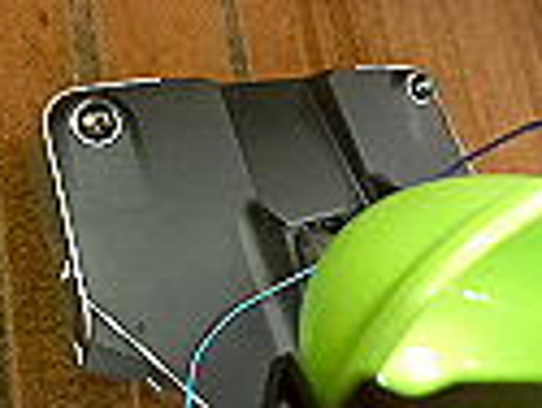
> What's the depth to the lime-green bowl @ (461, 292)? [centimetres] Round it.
16 cm.
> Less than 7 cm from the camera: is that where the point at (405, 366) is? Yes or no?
No.
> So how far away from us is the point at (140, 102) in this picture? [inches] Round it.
19 in.
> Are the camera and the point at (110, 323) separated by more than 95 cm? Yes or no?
No.
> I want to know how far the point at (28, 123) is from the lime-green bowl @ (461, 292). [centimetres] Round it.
74 cm.
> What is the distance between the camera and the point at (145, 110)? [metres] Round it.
0.48 m.
